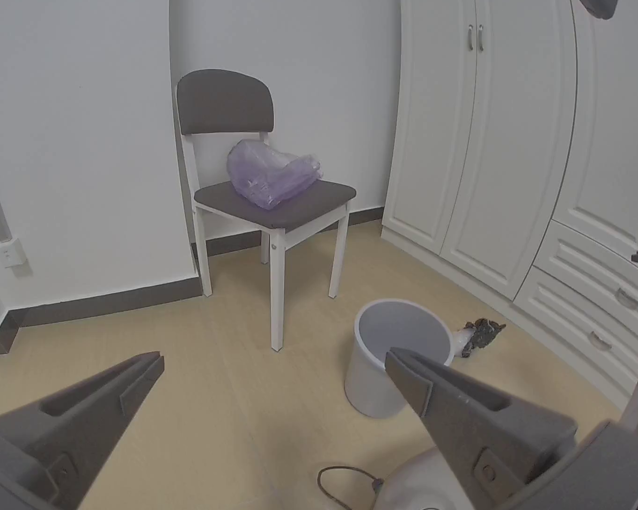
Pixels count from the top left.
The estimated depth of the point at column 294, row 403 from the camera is 58.3 cm.
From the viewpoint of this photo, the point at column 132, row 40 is 38.7 cm away.
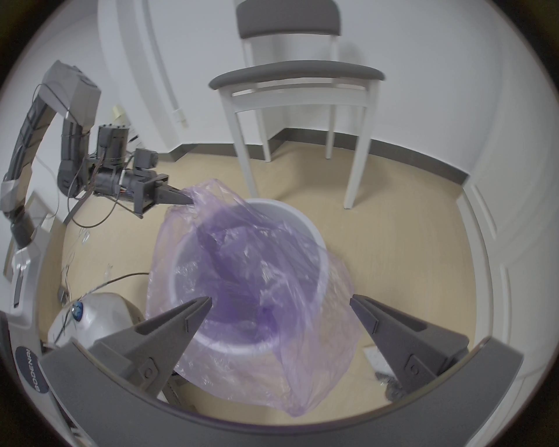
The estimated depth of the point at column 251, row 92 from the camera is 26.4 cm.
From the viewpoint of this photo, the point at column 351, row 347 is 27.1 cm away.
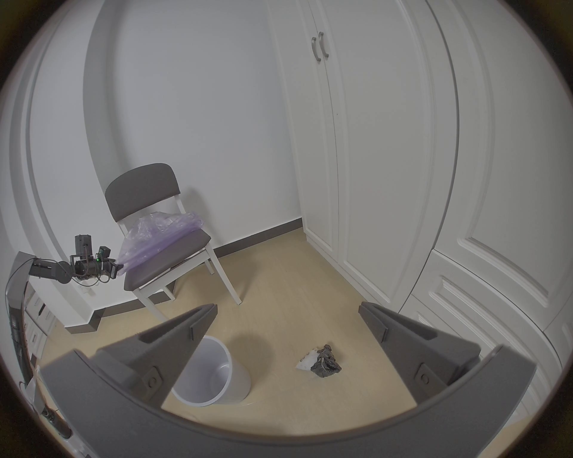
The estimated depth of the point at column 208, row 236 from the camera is 58.5 cm.
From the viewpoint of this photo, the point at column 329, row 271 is 88.6 cm away.
